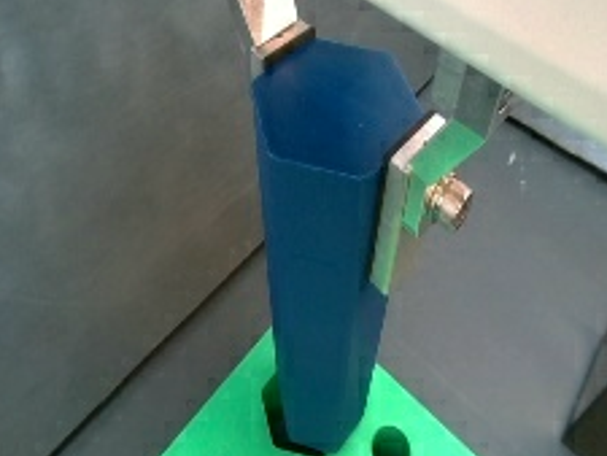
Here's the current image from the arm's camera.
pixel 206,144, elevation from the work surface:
6.4 centimeters
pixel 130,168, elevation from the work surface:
7.6 centimeters
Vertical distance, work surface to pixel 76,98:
11.0 centimeters
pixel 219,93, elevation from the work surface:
8.0 centimeters
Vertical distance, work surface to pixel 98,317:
3.6 centimeters
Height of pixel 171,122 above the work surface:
8.1 centimeters
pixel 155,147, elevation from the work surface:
7.7 centimeters
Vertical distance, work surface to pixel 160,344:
0.0 centimeters
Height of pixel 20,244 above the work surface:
7.8 centimeters
